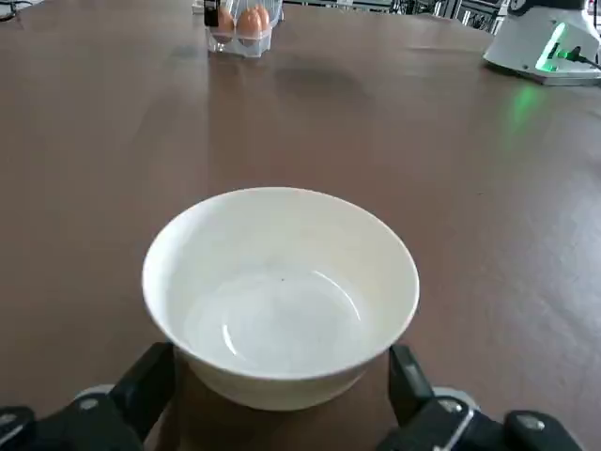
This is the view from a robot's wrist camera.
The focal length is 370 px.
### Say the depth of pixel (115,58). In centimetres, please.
54.5 centimetres

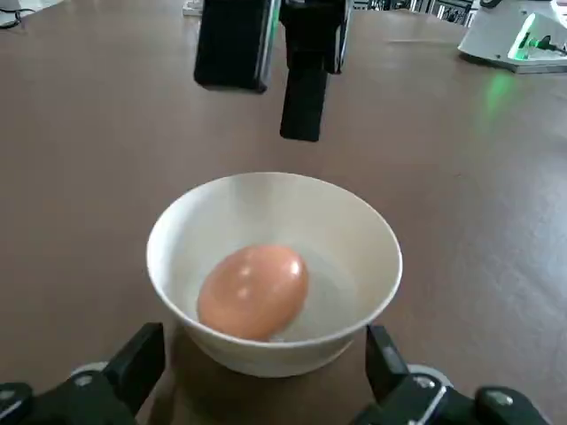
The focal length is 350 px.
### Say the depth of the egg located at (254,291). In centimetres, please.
16.2 centimetres

